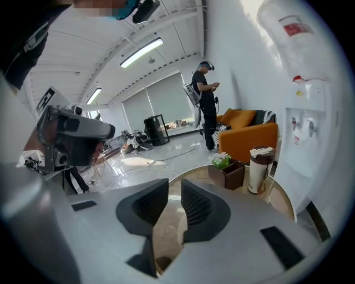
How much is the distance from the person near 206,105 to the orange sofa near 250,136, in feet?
2.9

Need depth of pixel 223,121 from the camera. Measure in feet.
5.3

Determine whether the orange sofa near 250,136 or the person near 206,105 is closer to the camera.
orange sofa

